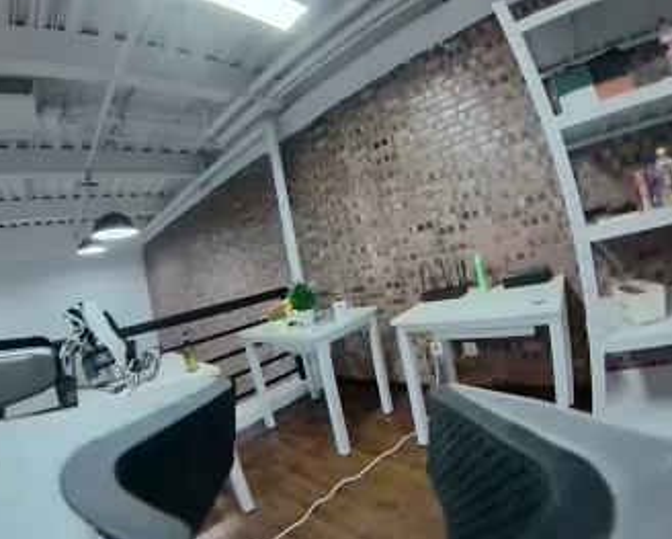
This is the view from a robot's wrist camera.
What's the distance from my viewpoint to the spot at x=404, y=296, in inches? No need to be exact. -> 87in.
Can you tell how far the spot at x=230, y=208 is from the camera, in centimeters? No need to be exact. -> 355cm.
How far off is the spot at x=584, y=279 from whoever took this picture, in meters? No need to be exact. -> 0.95m.
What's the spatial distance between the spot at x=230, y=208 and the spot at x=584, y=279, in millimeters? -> 3470mm.
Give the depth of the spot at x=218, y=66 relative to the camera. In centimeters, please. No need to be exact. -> 218cm.
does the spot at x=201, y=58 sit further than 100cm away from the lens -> Yes.
